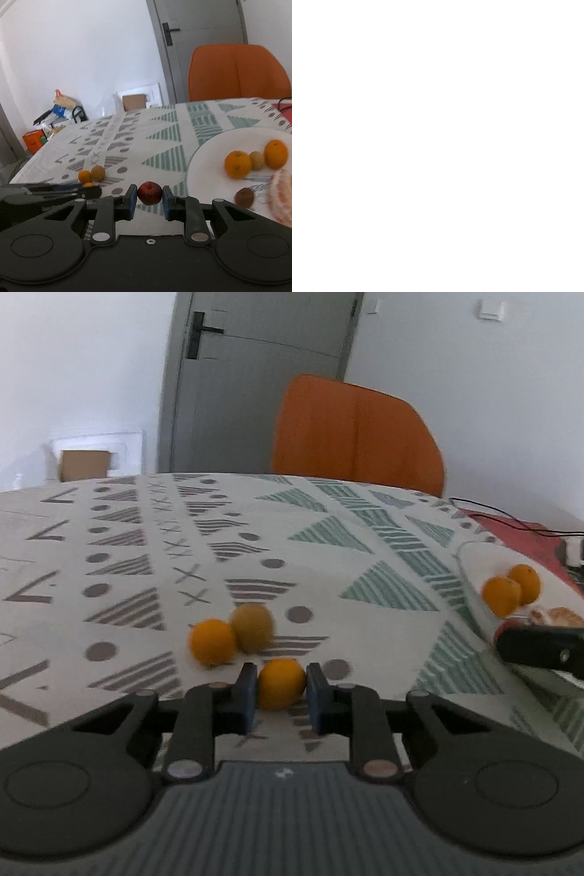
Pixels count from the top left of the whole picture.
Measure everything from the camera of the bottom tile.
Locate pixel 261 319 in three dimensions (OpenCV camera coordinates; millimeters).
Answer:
(-134, -1218, 1172)

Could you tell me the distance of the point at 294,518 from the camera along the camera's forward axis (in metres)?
0.330

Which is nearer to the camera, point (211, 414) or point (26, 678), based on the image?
point (26, 678)

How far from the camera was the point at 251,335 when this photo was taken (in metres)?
1.211

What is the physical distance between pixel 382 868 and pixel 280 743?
0.116m

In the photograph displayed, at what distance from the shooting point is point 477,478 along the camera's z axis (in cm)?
92.6

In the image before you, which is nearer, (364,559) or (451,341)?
(364,559)

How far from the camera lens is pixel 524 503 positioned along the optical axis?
2.554 ft

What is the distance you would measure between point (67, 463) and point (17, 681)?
1504mm

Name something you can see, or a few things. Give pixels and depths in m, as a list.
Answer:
- patterned tablecloth (63,571): 0.199 m
- dull olive-brown round fruit (252,628): 0.178 m
- small round orange citrus fruit (281,683): 0.139 m

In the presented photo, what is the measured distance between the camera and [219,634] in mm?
166

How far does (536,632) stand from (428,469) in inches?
29.53

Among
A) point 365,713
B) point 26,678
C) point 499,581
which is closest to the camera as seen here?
point 365,713

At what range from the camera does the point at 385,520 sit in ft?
1.245

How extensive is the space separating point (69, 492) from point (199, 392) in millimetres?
1271

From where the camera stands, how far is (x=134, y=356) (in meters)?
1.083

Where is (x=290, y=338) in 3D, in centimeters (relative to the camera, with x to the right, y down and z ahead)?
(0.2, -117.2, 128.2)

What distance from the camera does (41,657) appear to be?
0.141m
